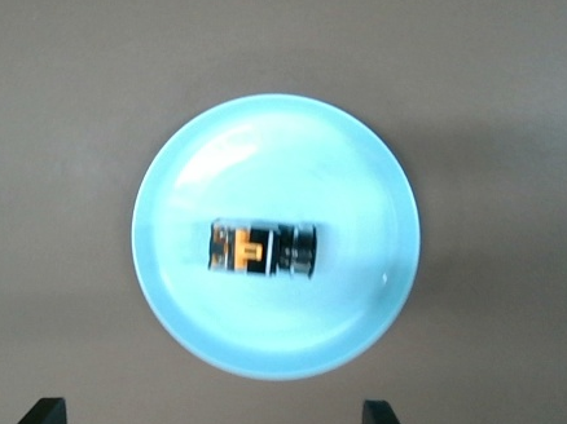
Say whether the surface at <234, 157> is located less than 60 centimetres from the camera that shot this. yep
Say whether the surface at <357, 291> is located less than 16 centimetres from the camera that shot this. nope
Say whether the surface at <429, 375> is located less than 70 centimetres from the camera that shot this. yep
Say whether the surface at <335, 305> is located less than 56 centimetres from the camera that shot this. yep
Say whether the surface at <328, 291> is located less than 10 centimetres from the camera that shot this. nope
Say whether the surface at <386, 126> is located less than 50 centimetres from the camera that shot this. yep
